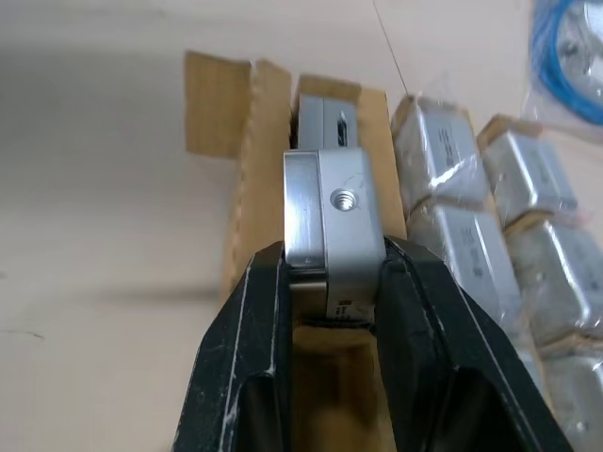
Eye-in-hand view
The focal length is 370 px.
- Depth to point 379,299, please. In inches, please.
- 3.2 inches.
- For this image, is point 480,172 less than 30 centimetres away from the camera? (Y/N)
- Y.
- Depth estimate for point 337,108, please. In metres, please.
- 0.143 metres.
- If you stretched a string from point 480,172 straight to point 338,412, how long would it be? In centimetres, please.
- 10.0 centimetres.
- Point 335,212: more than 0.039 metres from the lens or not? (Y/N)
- Y.
